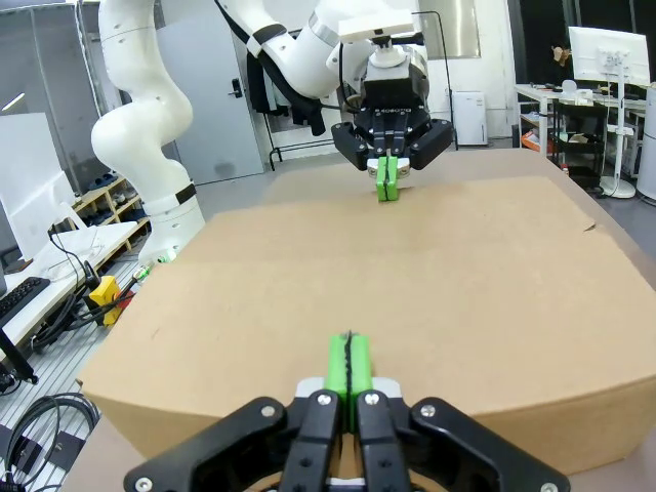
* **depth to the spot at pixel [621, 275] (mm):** 173
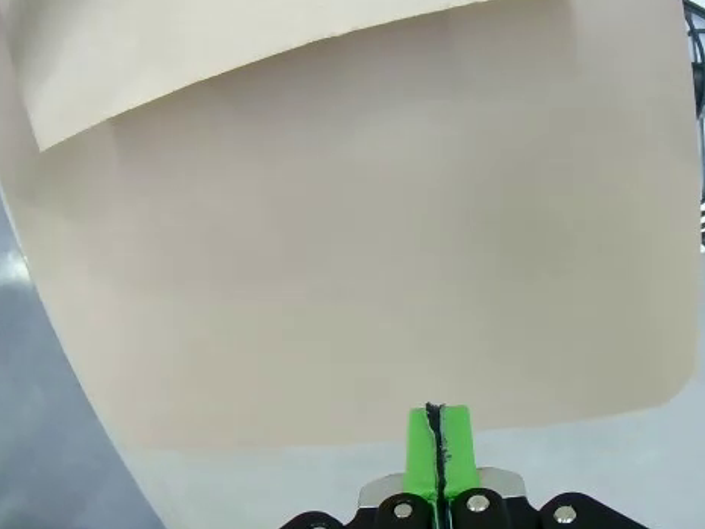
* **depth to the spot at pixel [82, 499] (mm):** 2157
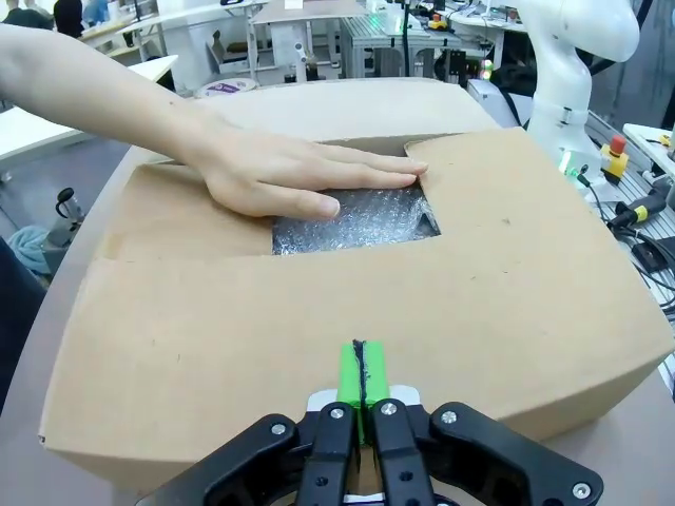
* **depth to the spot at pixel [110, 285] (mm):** 202
